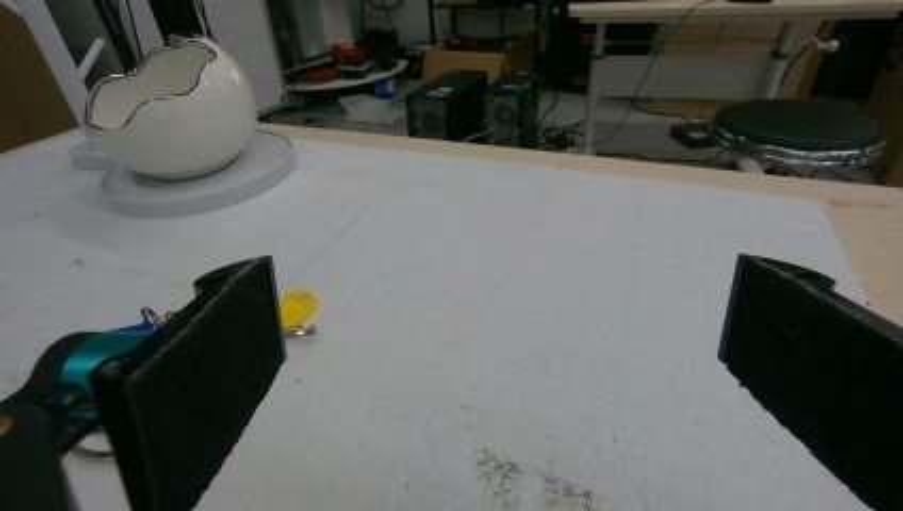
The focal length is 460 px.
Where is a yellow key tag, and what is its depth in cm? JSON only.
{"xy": [299, 303], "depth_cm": 27.1}
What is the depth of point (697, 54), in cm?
167.5
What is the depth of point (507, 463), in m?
0.186
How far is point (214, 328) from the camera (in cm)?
6.6
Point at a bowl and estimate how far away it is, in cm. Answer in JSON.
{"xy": [171, 113], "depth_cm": 34.8}
